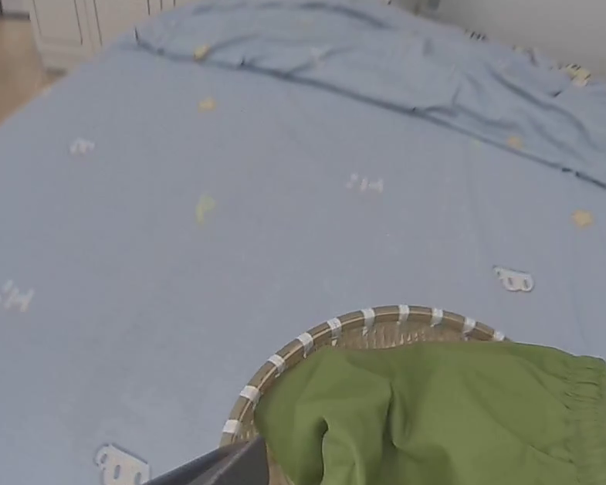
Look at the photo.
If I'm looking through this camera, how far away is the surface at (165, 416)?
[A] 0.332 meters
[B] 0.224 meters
A

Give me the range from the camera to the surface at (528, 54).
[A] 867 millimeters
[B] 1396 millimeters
A

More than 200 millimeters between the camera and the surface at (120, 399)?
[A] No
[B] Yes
B

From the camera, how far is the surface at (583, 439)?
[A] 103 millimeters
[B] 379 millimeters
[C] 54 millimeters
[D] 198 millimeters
D

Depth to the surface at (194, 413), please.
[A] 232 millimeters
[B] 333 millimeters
B

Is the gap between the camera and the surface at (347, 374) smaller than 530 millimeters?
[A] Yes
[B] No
A

